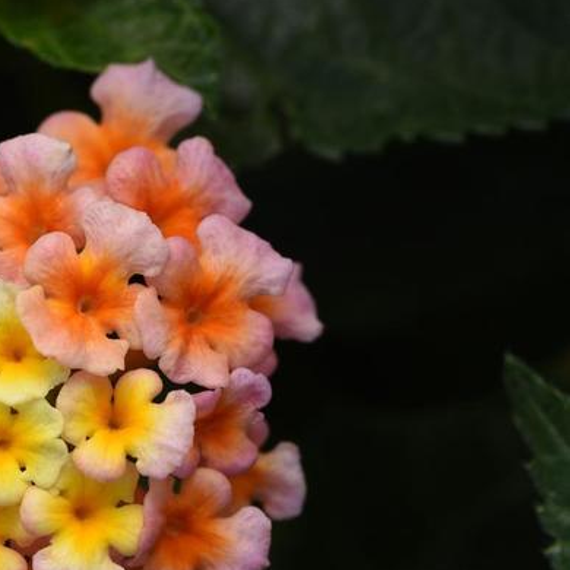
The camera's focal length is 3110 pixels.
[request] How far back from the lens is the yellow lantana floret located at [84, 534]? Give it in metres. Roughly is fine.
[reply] The yellow lantana floret located at [84, 534] is at a depth of 0.19 m.
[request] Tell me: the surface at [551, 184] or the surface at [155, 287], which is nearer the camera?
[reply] Looking at the surface at [551, 184] and the surface at [155, 287], the camera sits closer to the surface at [155, 287].
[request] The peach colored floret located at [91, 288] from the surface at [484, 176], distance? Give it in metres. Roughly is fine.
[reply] Measured in 3D, the distance from the peach colored floret located at [91, 288] to the surface at [484, 176] is 0.07 m.
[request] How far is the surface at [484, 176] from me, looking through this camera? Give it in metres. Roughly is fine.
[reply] From where the picture was taken, the surface at [484, 176] is about 0.25 m away.
